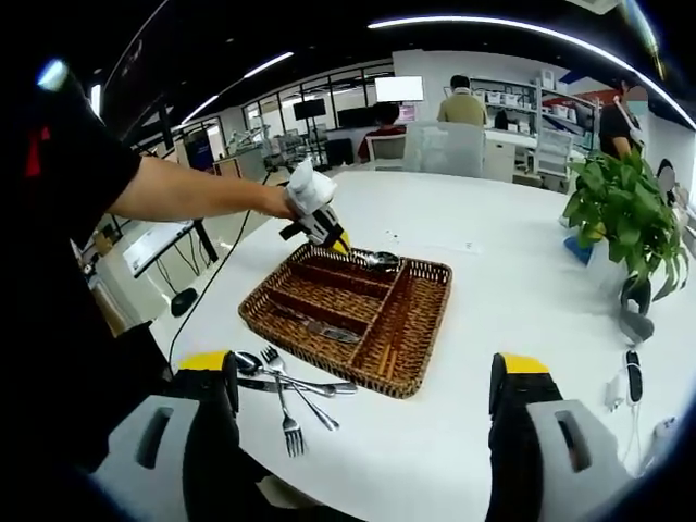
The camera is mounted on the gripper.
Depth to the spot at column 367, row 410, please. Use centimetres. Answer in JSON.
Answer: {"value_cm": 26.6}
The spot at column 255, row 164 or the spot at column 337, row 384, farther from camera? Answer in JSON.
Answer: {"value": "spot at column 255, row 164"}
Compare the depth of the spot at column 436, row 417 and the spot at column 363, row 87. Which is farther? Answer in JSON.
Answer: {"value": "spot at column 363, row 87"}
Tell which is farther away: the spot at column 359, row 103 or the spot at column 382, row 196. Answer in JSON.
Answer: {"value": "spot at column 359, row 103"}
Estimate how far the spot at column 359, row 103 lies from the spot at column 367, row 410 in the physical scene. Use centimetres. Answer in JSON.
Answer: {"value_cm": 592.8}
